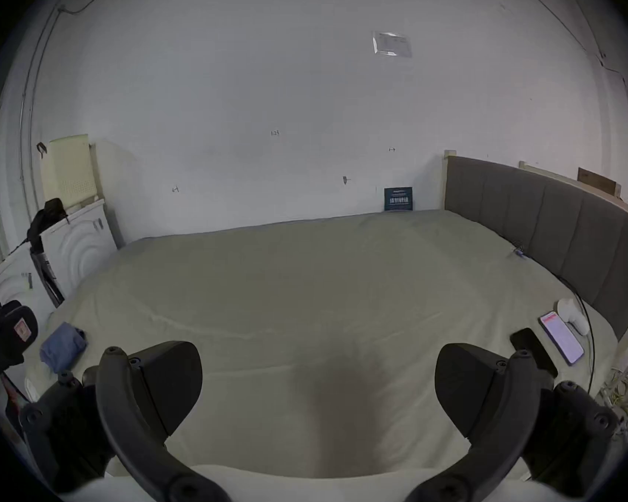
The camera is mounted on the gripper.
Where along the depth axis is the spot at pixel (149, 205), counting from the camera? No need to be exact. The spot at pixel (149, 205) sits about 105 cm away.
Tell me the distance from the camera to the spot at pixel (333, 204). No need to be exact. That's 112 cm.
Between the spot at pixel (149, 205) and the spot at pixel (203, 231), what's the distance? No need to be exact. approx 43 cm
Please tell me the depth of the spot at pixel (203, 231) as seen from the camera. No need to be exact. Close to 115 cm.
